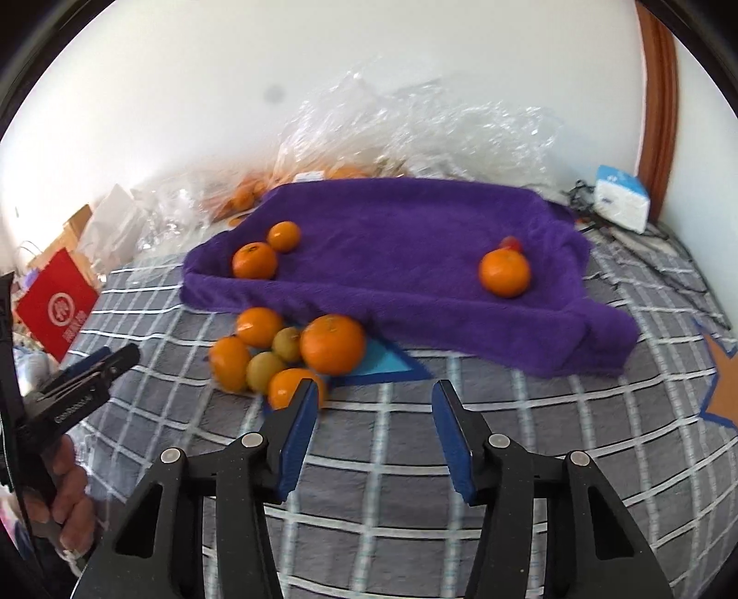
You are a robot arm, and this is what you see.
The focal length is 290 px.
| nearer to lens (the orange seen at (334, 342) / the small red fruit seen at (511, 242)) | orange |
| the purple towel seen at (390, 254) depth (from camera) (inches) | 10.2 |
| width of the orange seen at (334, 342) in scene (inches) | 1.6 |
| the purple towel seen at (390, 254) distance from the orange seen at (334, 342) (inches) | 4.7 |
